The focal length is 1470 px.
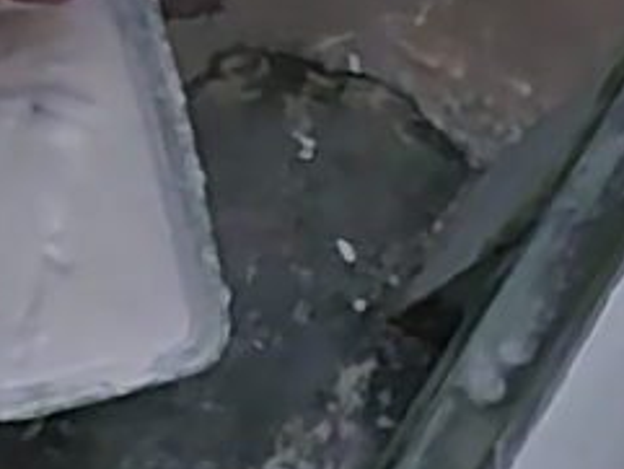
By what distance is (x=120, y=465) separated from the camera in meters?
1.484

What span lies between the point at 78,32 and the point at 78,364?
0.444 ft

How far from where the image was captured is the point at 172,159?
0.606 meters

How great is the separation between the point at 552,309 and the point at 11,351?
54.9 cm

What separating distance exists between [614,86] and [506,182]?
421 mm

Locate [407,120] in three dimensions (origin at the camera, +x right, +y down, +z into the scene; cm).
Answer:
(10.3, -12.3, 163.2)

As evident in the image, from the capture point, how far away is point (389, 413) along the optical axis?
1506 mm

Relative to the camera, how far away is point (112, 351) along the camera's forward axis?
1.982ft

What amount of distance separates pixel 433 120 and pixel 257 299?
287mm

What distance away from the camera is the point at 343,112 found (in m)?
1.602

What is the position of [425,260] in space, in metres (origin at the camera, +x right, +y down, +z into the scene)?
(0.119, 0.028, 1.557)

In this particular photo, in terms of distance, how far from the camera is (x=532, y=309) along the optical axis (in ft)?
3.502

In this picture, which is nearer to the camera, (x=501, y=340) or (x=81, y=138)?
(x=81, y=138)

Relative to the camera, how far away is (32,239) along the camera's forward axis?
0.604 meters

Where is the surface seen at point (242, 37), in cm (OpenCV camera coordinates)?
(-7.8, -21.5, 163.0)

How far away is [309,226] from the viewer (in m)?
1.573

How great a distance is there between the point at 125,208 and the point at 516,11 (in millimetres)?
1122

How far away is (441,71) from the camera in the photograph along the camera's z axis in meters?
1.651

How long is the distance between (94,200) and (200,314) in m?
0.065
